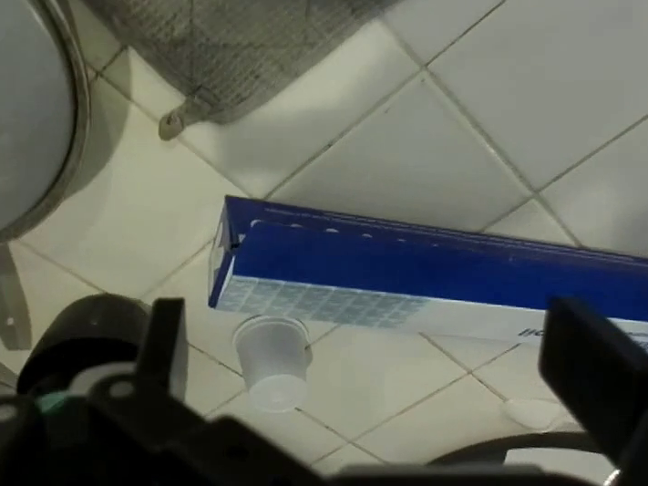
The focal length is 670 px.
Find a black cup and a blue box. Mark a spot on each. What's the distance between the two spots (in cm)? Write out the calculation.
Black cup: at (83, 342), depth ≈ 37.0 cm
Blue box: at (457, 270), depth ≈ 36.3 cm
Difference across the image ≈ 20.9 cm
Depth difference = 37.0 − 36.3 = 0.7 cm
Total distance = √(difference across the image² + depth difference²) = √(20.9² + 0.7²) = 20.9 cm
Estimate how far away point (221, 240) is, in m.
0.362
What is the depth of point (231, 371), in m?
0.465
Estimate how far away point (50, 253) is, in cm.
38.6
